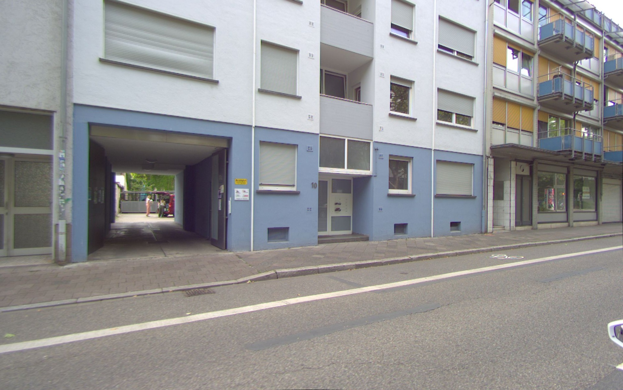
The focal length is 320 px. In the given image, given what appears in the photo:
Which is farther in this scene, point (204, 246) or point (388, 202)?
point (388, 202)

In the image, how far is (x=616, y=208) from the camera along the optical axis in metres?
22.6

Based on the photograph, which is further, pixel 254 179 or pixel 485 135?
pixel 485 135

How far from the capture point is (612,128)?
2165 cm

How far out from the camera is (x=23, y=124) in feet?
21.8

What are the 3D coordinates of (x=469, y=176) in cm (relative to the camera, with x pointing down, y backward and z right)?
(-86, -1400, 682)

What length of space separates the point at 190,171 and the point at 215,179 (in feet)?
18.7

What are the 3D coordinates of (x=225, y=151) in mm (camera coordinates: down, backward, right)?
(-1236, -9072, -2520)

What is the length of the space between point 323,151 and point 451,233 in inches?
241

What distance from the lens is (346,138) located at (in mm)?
10742

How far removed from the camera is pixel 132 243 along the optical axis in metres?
9.31

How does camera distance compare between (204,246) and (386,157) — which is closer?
(204,246)

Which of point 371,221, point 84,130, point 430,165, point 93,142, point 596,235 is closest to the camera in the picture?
point 84,130

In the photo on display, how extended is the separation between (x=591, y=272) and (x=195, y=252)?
9.02 m

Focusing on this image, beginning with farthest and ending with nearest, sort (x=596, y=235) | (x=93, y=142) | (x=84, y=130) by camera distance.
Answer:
1. (x=596, y=235)
2. (x=93, y=142)
3. (x=84, y=130)

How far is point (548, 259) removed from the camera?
330 inches

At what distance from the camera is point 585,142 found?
16.6 metres

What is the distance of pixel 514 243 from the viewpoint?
11.5m

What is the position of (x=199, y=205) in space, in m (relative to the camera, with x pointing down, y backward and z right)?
(0.31, -12.55, -4.51)

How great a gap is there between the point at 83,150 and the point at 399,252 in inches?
318

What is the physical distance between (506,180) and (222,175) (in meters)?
13.5

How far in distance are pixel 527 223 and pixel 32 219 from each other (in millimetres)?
19823

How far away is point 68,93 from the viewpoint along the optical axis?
6.90 meters
